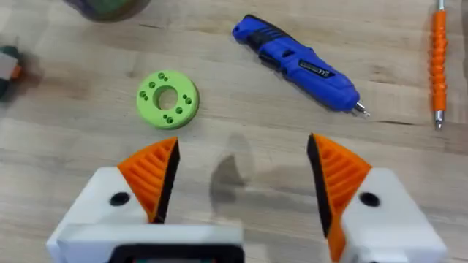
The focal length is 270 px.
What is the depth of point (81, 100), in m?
0.416
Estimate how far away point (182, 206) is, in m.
0.383
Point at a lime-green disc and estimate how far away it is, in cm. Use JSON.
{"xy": [172, 117], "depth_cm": 38.4}
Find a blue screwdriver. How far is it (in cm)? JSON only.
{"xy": [291, 58], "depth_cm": 37.3}
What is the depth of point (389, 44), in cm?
41.0
